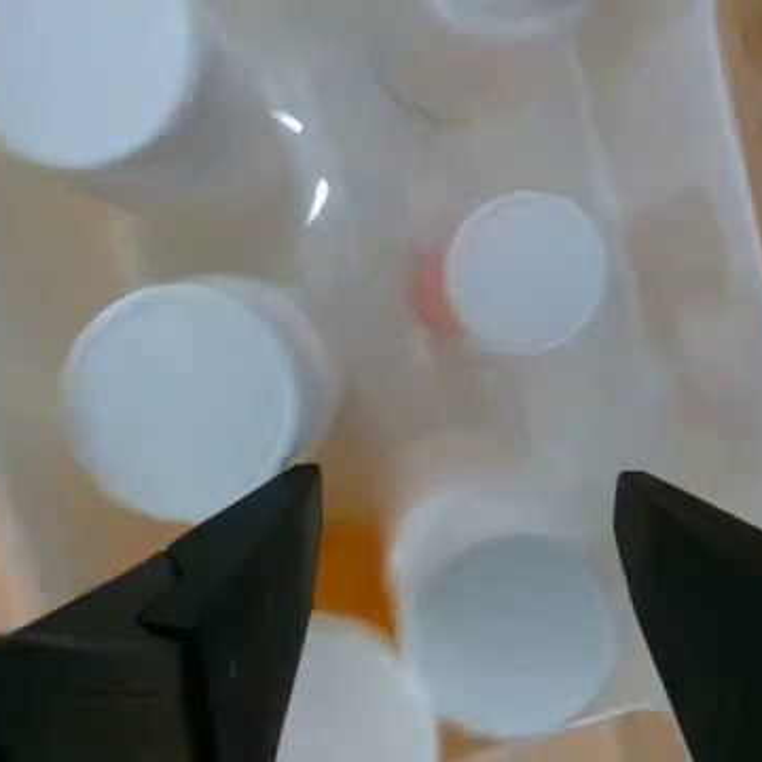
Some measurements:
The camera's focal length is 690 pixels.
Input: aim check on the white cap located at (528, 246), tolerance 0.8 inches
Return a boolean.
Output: false
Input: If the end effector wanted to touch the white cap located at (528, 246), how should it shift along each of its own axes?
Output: right: 0.3 inches, up: 1.5 inches, forward: 0.7 inches
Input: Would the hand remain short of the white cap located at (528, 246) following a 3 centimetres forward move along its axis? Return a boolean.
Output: false
